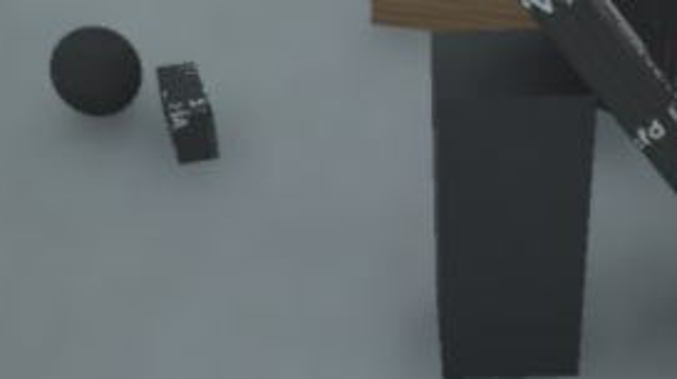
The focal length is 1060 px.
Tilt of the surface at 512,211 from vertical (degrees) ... 0
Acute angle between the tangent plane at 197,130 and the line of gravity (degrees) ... 0
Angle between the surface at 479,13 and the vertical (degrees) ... 0
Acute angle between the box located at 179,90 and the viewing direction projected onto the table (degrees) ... 12
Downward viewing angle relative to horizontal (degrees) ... 28
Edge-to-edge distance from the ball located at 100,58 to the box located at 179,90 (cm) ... 0.8
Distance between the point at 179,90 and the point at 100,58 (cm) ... 4.3
